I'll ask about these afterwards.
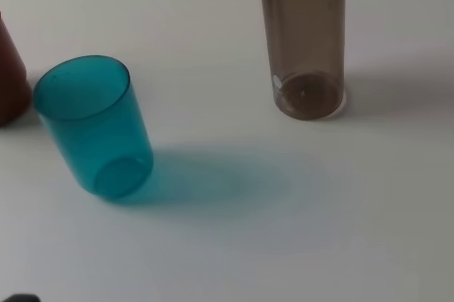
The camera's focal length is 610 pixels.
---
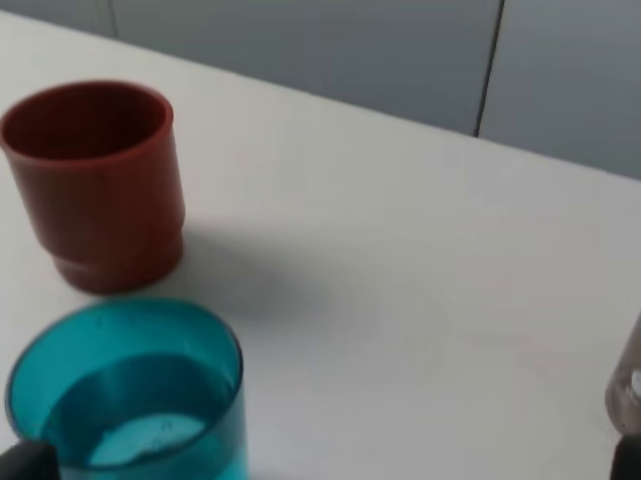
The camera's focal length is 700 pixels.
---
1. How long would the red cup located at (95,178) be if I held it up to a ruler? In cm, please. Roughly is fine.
Maybe 11 cm.
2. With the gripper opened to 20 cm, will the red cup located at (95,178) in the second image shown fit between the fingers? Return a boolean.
True
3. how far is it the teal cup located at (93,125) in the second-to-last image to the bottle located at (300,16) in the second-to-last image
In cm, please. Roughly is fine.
Roughly 16 cm in a straight line.
